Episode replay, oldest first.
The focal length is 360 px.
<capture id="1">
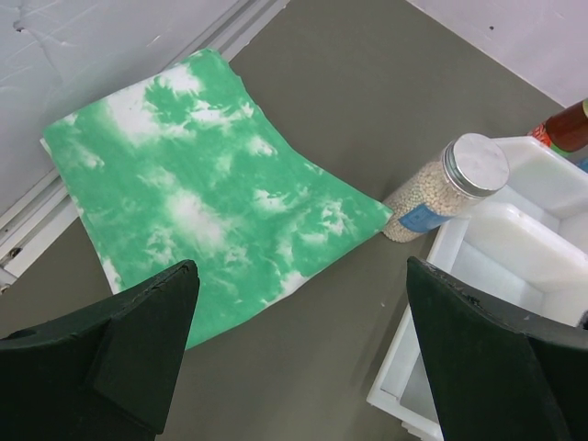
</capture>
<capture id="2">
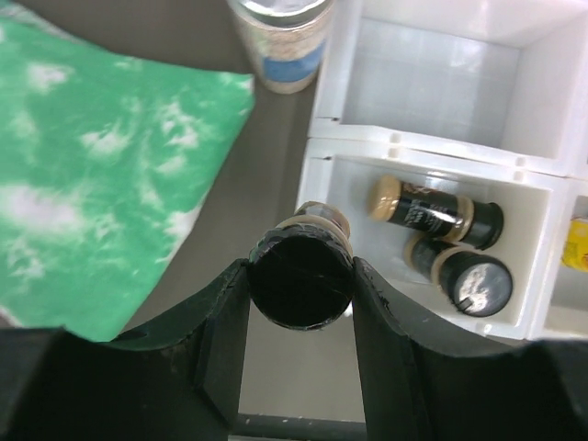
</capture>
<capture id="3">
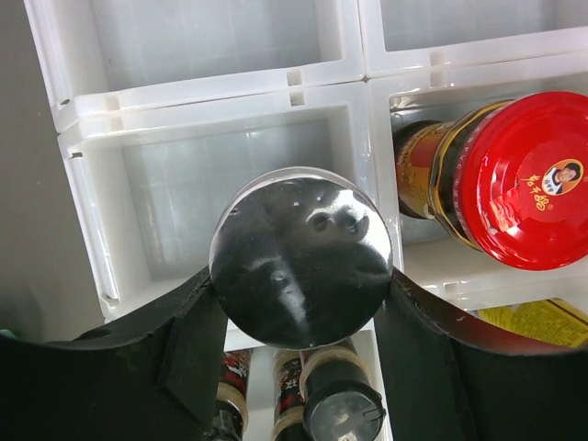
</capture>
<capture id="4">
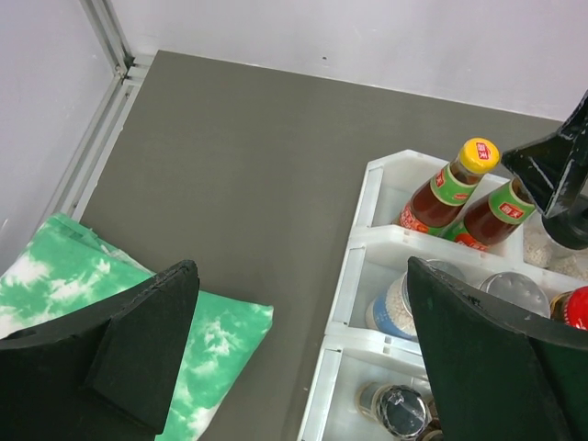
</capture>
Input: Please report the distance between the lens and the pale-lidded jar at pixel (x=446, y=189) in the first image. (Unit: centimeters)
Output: 31.4 cm
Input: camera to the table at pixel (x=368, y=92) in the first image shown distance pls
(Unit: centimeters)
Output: 50.0 cm
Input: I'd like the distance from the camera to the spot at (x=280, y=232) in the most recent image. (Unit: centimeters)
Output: 47.6 cm
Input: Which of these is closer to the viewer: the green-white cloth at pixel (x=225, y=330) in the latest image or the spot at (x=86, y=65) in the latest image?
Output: the green-white cloth at pixel (x=225, y=330) in the latest image
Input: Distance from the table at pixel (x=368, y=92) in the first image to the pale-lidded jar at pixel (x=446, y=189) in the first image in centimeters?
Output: 24.3 cm
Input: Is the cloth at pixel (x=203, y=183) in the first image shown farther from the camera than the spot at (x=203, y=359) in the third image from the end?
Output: yes
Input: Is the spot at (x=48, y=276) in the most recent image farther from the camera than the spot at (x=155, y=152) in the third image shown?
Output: yes
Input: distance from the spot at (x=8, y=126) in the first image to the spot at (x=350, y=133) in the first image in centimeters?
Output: 36.6 cm
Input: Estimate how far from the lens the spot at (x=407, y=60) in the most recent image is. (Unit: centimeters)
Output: 55.2 cm
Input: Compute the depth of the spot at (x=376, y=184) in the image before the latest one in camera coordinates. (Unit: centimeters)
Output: 18.5 cm
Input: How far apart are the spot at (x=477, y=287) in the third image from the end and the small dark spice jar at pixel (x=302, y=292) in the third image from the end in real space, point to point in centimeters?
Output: 14.3 cm
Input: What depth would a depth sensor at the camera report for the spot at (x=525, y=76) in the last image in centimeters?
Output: 54.7 cm
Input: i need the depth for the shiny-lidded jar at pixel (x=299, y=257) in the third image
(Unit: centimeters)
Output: 10.8 cm
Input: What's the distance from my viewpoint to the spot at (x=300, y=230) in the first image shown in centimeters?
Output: 36.1 cm
